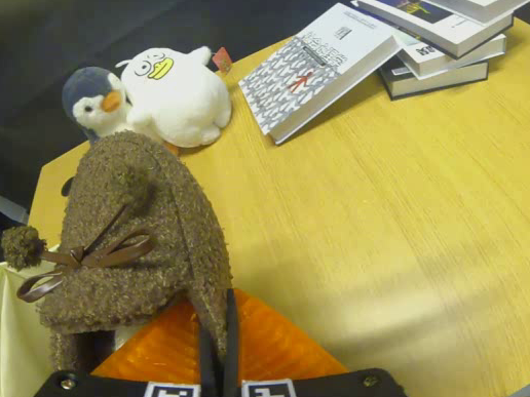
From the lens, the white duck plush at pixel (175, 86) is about 19.6 inches away.
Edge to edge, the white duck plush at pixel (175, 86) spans 6.0 inches.
